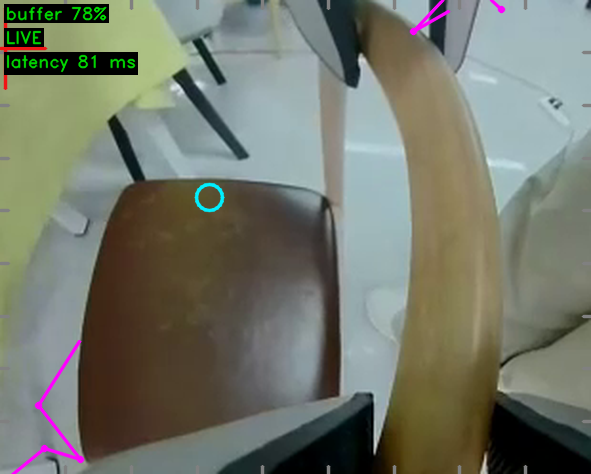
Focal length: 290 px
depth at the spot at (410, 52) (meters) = 0.11
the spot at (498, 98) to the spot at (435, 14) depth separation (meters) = 0.94
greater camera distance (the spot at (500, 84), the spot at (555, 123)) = spot at (500, 84)
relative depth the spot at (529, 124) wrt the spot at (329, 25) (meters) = 0.82
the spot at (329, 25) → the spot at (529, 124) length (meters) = 1.35
